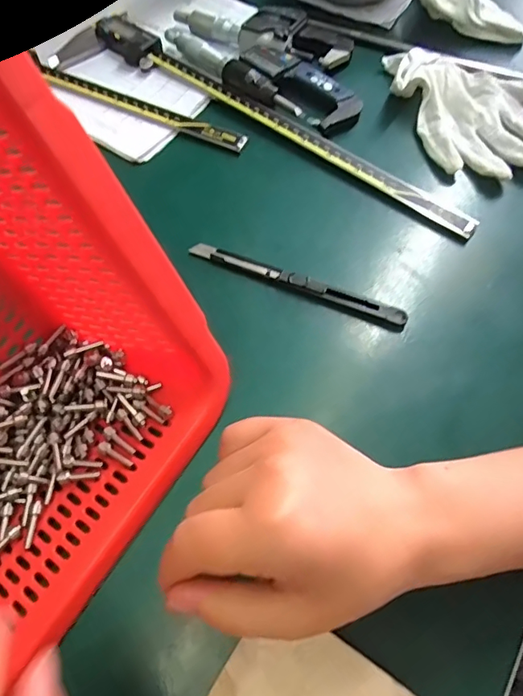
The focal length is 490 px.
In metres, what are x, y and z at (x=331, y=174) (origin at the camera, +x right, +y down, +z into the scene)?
(0.053, -0.131, 0.370)

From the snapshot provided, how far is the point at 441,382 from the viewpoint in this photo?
1.010 feet

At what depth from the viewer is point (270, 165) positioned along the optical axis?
0.378 m

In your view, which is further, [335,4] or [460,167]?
[335,4]

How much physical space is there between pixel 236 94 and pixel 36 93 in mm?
273

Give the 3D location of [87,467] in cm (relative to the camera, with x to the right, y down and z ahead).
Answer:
(-9.6, 6.6, 26.9)

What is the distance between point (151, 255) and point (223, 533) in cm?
12.1

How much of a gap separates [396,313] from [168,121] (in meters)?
0.241

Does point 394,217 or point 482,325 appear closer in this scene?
point 482,325

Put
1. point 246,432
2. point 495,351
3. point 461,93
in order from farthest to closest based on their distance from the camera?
point 461,93 → point 495,351 → point 246,432

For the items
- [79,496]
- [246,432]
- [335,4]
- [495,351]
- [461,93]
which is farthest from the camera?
[335,4]

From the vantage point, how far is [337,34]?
1.399 feet

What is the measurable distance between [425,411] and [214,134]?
0.264 meters

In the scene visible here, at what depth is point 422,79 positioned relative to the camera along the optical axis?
38.0 centimetres

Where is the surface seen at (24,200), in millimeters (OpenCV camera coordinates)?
(-96, -60, 200)

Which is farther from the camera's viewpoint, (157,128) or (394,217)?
(157,128)

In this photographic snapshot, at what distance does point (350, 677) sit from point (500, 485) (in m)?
0.111

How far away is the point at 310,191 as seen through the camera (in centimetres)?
36.9

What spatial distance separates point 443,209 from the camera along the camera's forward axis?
353 millimetres

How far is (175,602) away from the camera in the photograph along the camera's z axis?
0.200 m

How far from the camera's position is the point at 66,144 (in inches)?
6.87

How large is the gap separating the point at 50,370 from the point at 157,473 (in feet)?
0.280

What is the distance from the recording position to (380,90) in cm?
42.1
